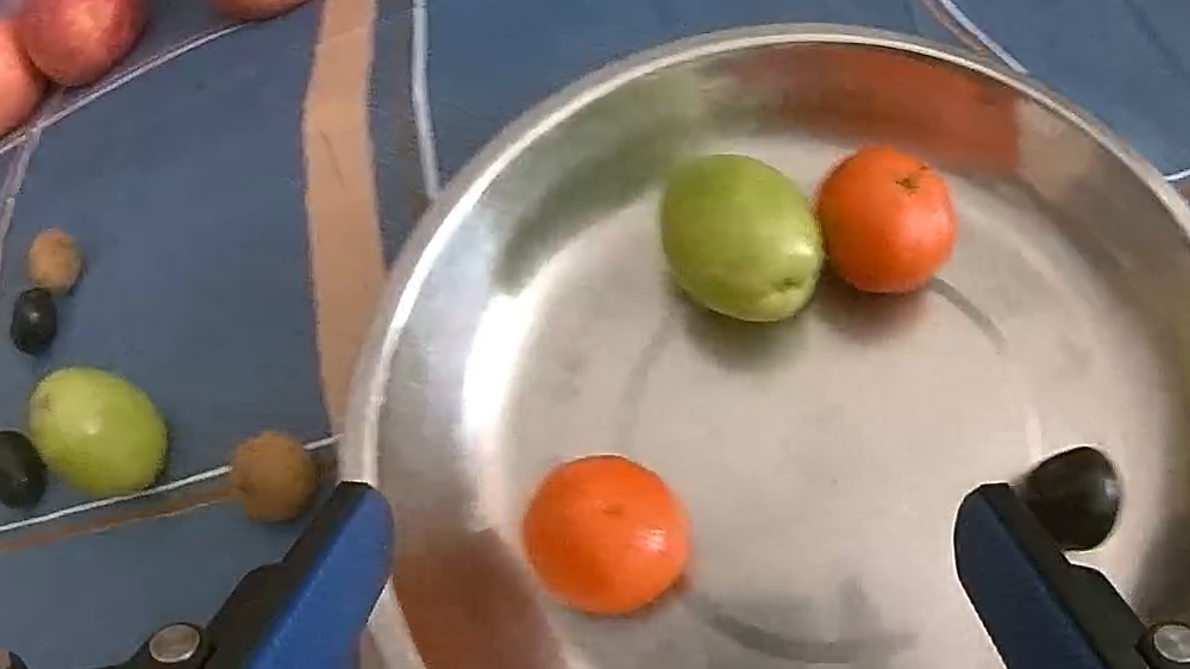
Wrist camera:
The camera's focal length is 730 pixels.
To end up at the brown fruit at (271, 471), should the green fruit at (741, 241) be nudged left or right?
Left
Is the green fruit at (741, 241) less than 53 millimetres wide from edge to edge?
Yes
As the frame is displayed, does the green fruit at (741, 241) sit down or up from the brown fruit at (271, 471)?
Up
